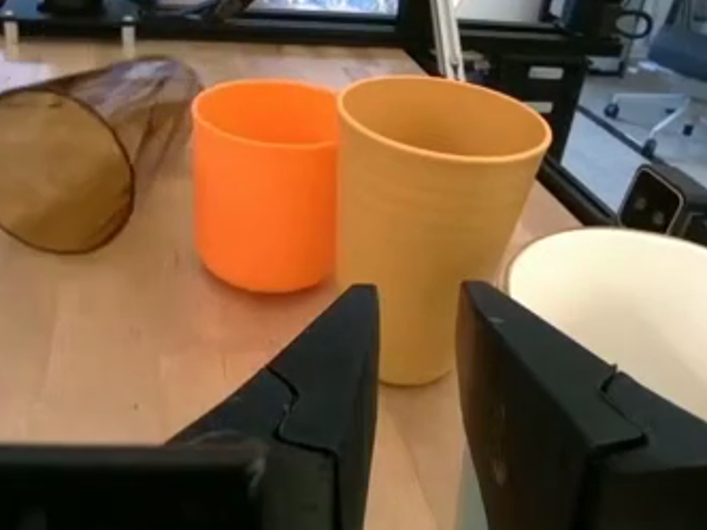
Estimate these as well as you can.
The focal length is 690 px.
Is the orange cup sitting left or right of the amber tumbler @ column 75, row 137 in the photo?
Right.
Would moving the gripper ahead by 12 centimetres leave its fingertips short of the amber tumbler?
Yes.
